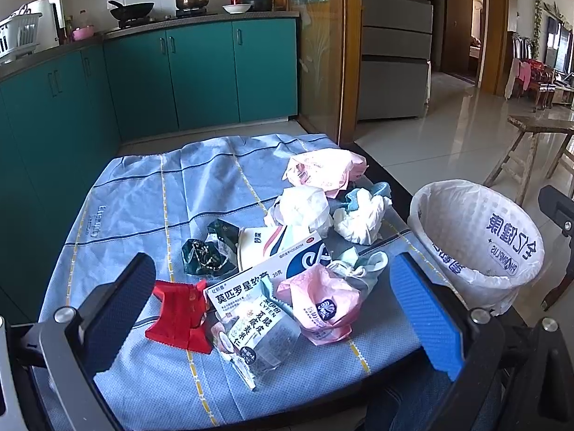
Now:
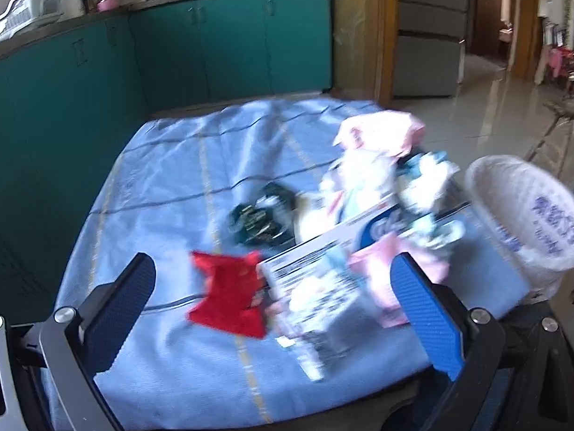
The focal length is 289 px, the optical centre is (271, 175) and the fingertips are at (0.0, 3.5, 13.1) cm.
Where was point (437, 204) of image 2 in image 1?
[371, 235]
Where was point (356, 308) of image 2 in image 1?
[281, 329]
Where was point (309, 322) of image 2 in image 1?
[243, 340]
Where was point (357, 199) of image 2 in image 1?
[294, 233]
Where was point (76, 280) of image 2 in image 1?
[55, 305]
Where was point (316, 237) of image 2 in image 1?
[251, 268]
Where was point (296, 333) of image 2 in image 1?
[233, 349]
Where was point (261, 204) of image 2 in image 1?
[207, 239]
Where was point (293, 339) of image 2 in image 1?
[231, 354]
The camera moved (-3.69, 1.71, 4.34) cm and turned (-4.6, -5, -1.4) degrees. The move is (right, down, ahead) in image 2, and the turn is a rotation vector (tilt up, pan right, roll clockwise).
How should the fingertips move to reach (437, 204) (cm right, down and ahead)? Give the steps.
Same point in image 1: (371, 235)
Lens distortion: too large to triangulate
Depth by eye: about 29.9 cm
Right of the camera: about 19.6 cm
Down from the camera: about 3.5 cm
From the fingertips = (right, down, depth) - fingertips = (19.6, 3.5, 29.9) - (0.0, 3.5, 13.1) = (19.6, 0.0, 16.8) cm
Would the fingertips close on that exact spot? no
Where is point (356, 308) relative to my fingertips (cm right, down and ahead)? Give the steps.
Same point in image 1: (281, 329)
Lens distortion: too large to triangulate
Depth by eye: about 18.7 cm
Right of the camera: about 6.1 cm
Down from the camera: about 9.6 cm
From the fingertips = (right, down, depth) - fingertips = (6.1, 9.6, 18.7) - (0.0, 3.5, 13.1) = (6.1, 6.1, 5.6) cm
Would the fingertips close on that exact spot? no
